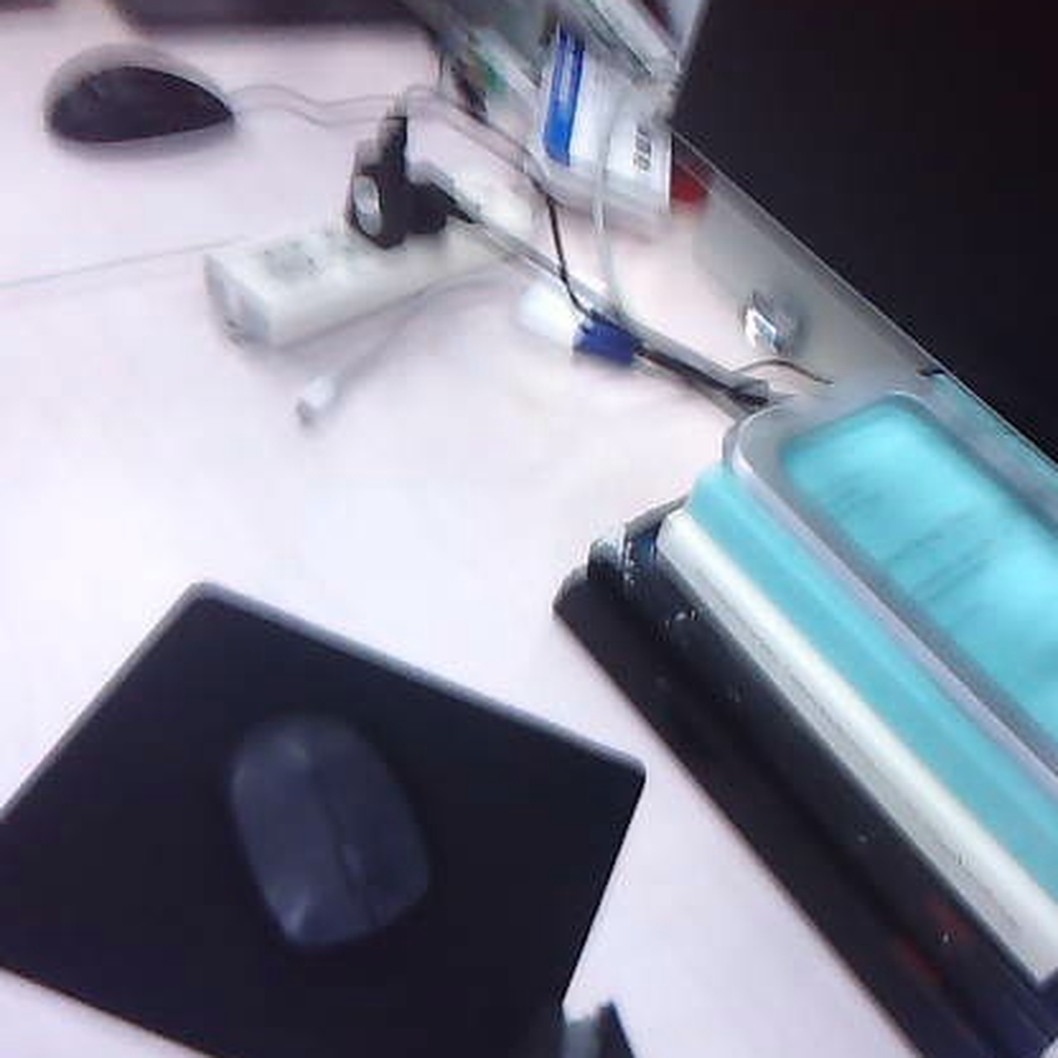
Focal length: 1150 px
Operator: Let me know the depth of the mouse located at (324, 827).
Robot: 433mm
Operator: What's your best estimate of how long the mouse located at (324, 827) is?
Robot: 93mm
